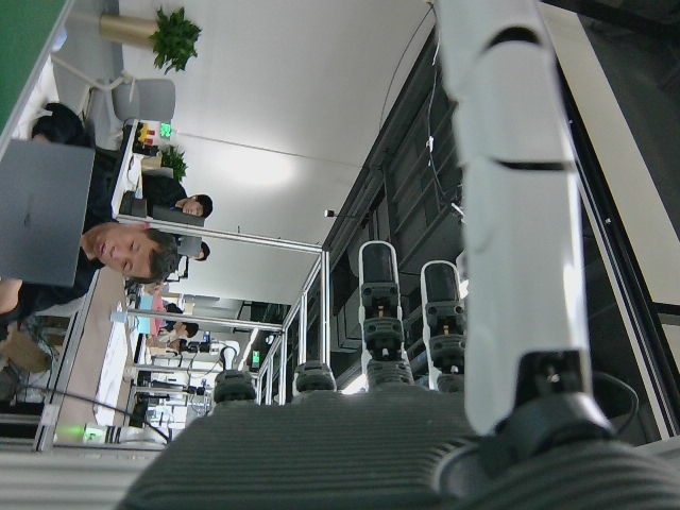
> Assess if the point at x=533, y=308 is at a larger distance from the camera than the point at x=34, y=151.
Nope
> Range to the point at x=448, y=475, in mm? Tell me briefly.
Roughly 91 mm from the viewpoint.
> Between the point at x=448, y=475 and the point at x=544, y=52, what's the distance, in mm? Tell me briefly.
Around 83 mm, point to point.
